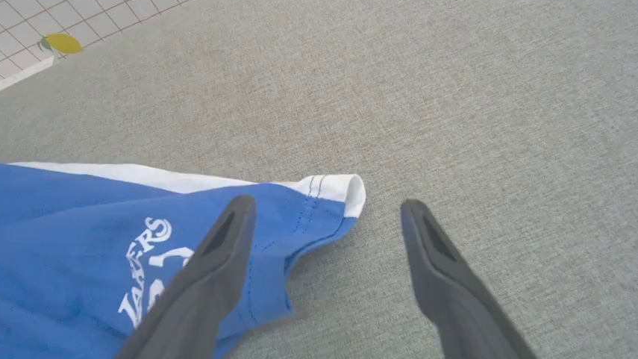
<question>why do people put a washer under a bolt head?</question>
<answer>a washer spreads the clamping load over a wider area and helps protect the surface underneath.</answer>
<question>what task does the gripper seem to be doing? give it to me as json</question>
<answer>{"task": "handling or folding a piece of clothing", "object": "blue and white garment", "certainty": "likely"}</answer>
<question>For this image, determine the depth of pixel (458,122). Answer in a sentence.</question>
<answer>It's roughly 20.0 centimetres from the lens.</answer>
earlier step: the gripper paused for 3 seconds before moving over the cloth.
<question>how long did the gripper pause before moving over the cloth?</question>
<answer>it paused for 3 seconds.</answer>
<question>depth of the white-edged hem seen at (350,189)
Answer in a sentence.</question>
<answer>It's about 17.4 centimetres away.</answer>
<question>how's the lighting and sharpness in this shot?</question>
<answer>the lighting is fairly even and bright, but the image looks a little soft.</answer>
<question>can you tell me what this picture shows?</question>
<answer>a two-fingered gripper is above a grey fabric surface with a blue and white lakers garment on it, and a bit of white gridded cloth with a yellow fruit-like print in the top left corner.</answer>
